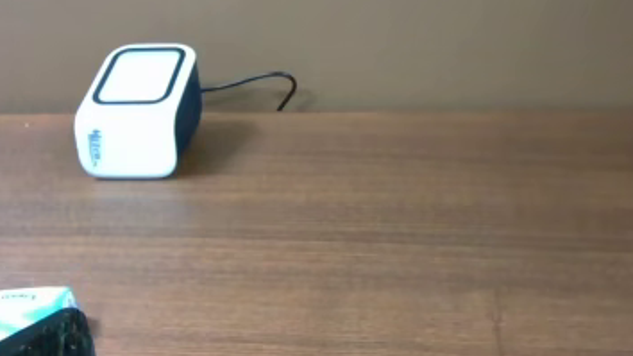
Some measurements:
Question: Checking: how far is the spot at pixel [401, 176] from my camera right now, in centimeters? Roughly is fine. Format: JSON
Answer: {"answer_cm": 50}

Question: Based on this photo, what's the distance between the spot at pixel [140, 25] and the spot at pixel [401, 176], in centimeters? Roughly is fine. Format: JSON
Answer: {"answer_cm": 33}

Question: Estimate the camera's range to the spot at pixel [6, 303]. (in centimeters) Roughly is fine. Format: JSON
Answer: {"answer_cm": 35}

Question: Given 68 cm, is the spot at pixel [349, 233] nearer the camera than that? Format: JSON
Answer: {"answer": true}

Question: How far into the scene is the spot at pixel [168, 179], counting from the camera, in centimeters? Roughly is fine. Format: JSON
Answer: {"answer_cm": 53}

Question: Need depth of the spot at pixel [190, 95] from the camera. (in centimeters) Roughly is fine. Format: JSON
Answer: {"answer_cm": 54}

